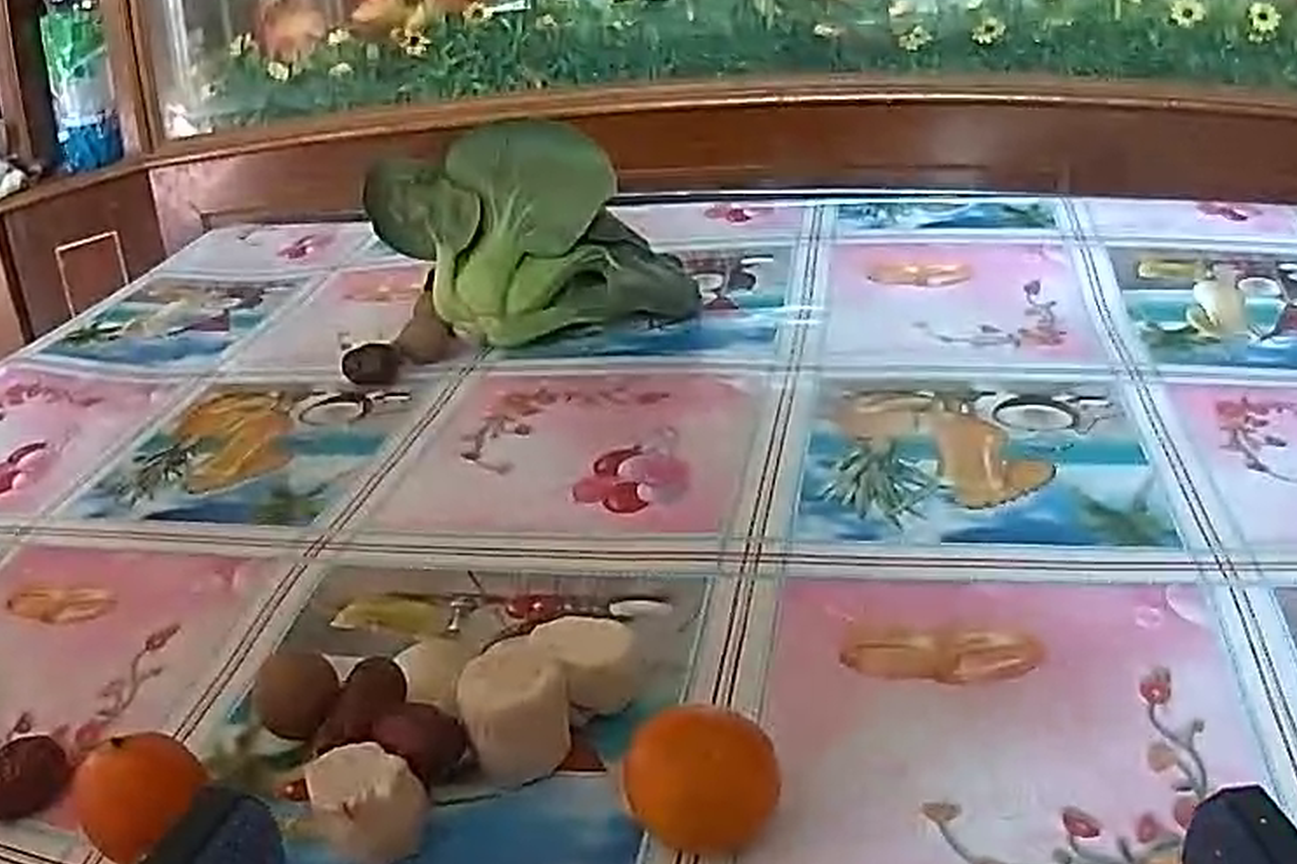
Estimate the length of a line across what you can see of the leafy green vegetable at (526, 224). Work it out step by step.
Real size ≈ 9.7 cm
Edge pixels: (511, 122), (544, 336)
Size in the image = √((544 − 511)² + (336 − 122)²) = 217 px
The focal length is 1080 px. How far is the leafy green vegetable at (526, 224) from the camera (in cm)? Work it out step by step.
Distance = focal length × real size ÷ size in the image = 1080 × 9.7 ÷ 217 = 48.3 cm
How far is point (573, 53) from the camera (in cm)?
126.6
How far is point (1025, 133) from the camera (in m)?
1.18
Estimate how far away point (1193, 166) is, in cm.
117.7
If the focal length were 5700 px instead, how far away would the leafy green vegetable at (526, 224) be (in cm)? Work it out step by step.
Distance = focal length × real size ÷ size in the image = 5700 × 9.7 ÷ 217 = 254.8 cm
